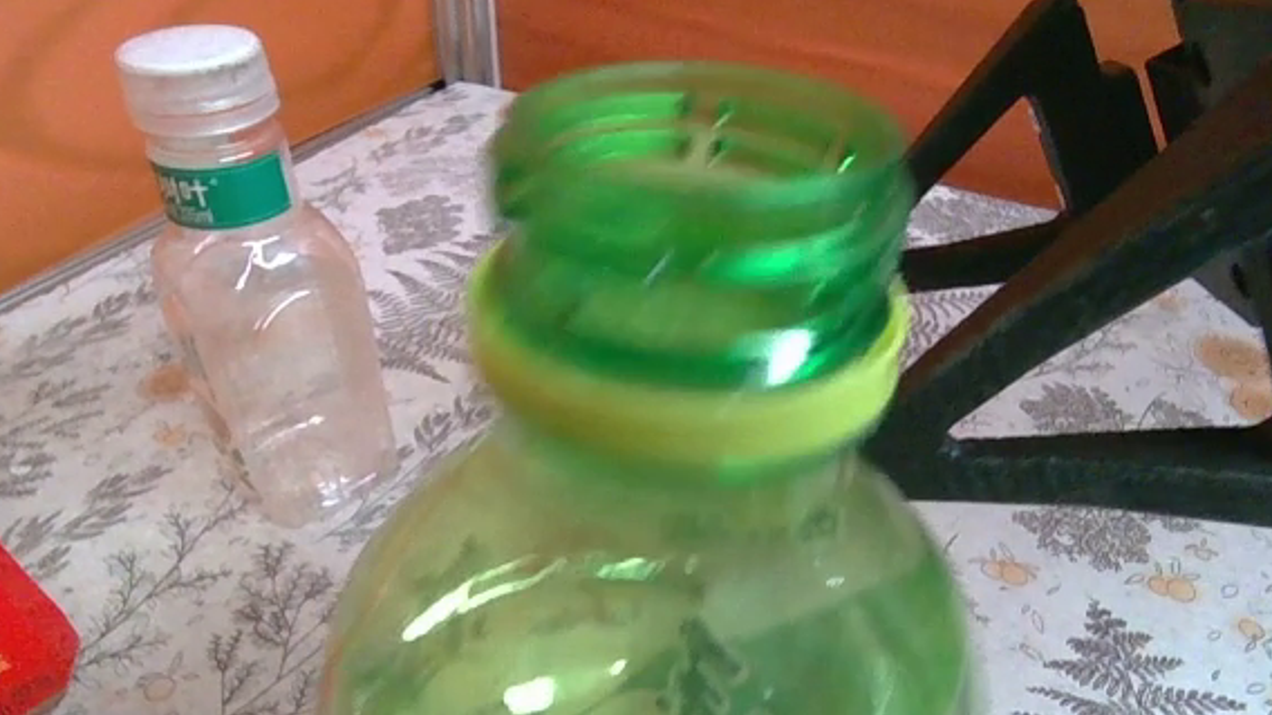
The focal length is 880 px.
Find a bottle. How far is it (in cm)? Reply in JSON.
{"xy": [256, 272], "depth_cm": 27.0}
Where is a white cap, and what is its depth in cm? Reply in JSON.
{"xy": [200, 77], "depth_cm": 23.4}
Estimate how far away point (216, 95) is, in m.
0.238
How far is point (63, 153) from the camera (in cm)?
48.6
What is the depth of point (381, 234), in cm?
50.2
